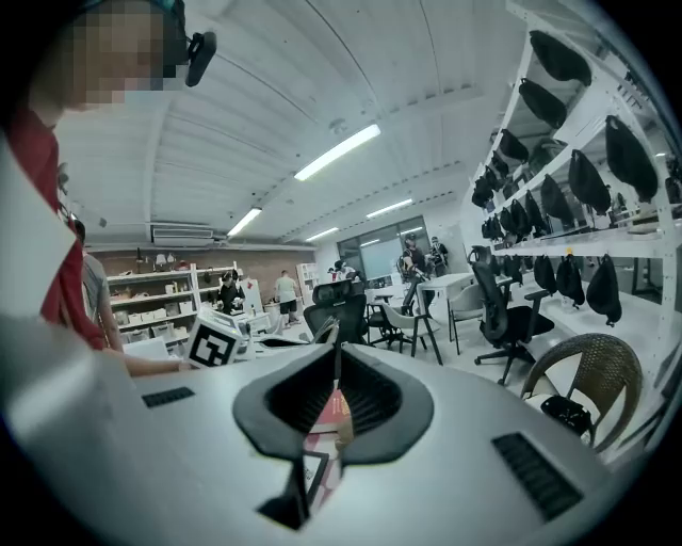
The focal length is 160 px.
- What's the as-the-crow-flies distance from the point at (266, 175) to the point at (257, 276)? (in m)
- Just about 3.06 m.
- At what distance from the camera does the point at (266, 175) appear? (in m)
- Roughly 2.20 m from the viewpoint.
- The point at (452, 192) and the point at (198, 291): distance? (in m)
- It's about 6.94 m.
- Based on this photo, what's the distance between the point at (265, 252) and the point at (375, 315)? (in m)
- My estimate is 3.92 m.
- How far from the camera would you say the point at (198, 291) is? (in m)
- Around 2.71 m.
